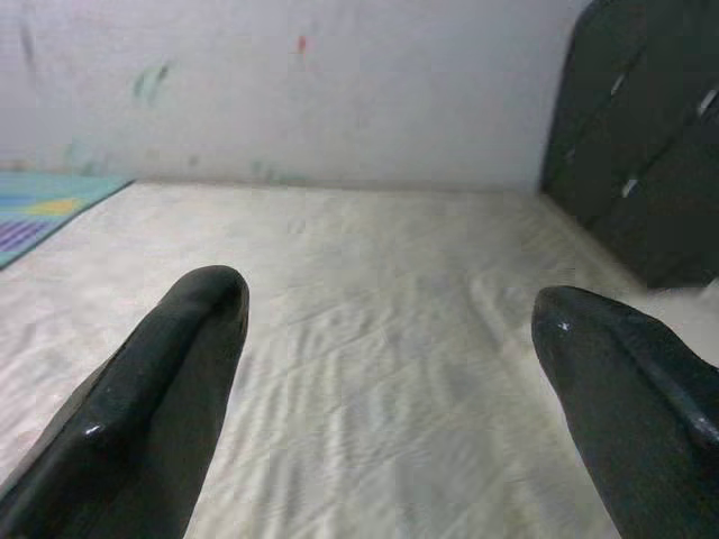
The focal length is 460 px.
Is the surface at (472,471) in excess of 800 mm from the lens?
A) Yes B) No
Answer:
B
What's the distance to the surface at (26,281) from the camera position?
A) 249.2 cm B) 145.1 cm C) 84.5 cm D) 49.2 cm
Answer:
C
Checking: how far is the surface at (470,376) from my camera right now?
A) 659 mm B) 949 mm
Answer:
A
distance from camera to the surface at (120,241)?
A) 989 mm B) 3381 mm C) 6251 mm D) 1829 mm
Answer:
A
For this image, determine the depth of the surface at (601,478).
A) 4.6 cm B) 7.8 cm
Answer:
B
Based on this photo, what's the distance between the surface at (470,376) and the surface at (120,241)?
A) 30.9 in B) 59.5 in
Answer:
A
